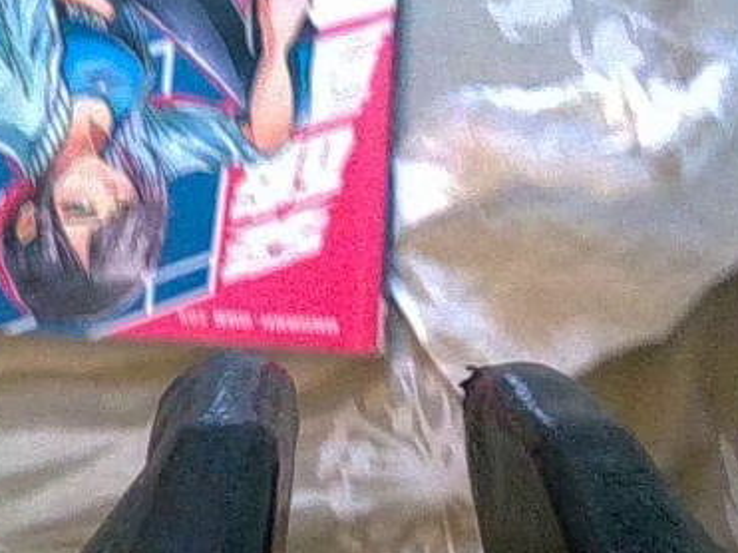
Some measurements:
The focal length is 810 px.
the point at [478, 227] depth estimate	27 centimetres.
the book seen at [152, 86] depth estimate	27 centimetres.
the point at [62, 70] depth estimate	27 centimetres.
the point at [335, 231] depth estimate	26 centimetres.
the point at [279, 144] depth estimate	27 centimetres.
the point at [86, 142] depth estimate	27 centimetres.
